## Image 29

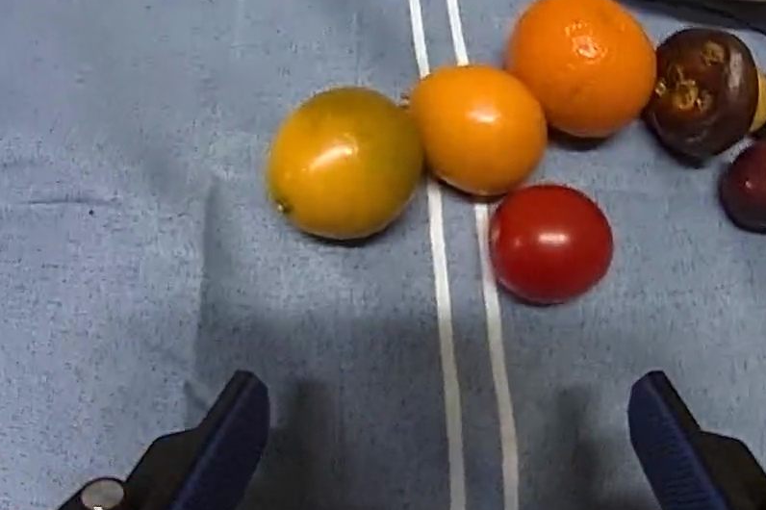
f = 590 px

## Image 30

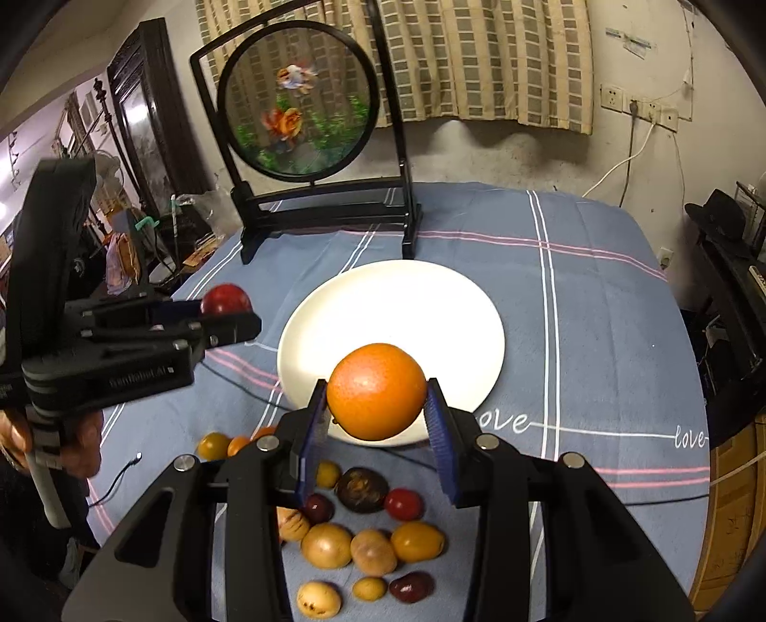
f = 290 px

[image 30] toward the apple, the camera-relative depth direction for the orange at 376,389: farther
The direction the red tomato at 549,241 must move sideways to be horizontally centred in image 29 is left.
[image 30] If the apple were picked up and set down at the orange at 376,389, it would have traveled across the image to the right.
